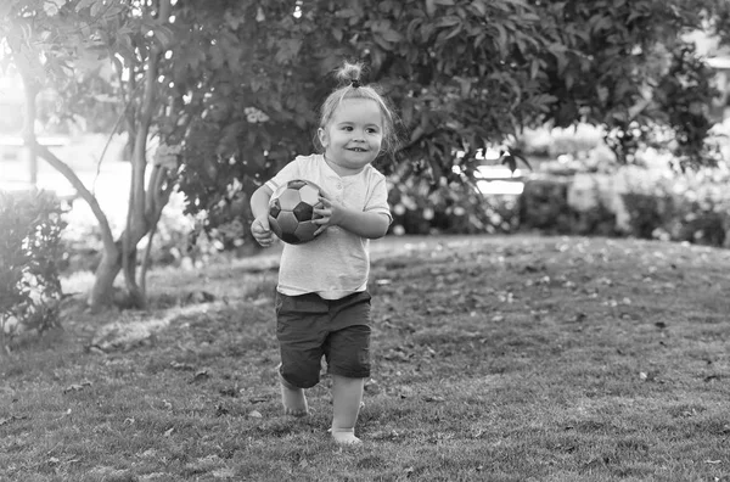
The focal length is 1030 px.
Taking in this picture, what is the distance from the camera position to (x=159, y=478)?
147 inches

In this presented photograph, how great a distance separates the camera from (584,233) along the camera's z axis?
12648 millimetres

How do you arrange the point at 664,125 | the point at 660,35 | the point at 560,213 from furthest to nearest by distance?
the point at 560,213 > the point at 664,125 > the point at 660,35

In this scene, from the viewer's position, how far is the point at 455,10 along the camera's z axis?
5.73m

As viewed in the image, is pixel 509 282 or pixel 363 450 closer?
pixel 363 450

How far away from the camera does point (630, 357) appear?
5.44 m

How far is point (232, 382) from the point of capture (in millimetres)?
5137

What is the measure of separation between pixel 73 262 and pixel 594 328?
16.9ft

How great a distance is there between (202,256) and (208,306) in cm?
282

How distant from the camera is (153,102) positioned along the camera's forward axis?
6.59m

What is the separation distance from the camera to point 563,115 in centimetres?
681

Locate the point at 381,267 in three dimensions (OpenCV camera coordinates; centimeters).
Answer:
(14, 22, 857)

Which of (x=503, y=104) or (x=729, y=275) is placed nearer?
(x=503, y=104)

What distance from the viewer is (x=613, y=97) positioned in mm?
6762

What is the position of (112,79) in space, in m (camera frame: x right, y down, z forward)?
(-1.78, -1.14, 7.28)

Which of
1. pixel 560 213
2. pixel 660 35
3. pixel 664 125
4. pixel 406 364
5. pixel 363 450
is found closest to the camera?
pixel 363 450

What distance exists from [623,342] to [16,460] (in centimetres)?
334

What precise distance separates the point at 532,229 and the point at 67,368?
8387 millimetres

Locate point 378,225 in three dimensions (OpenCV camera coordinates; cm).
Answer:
(5, -6, 396)

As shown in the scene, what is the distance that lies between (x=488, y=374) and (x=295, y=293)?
154 cm

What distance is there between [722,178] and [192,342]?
7.90 m

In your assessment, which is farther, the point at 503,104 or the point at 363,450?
the point at 503,104

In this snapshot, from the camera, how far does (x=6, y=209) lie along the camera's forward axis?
18.9 ft
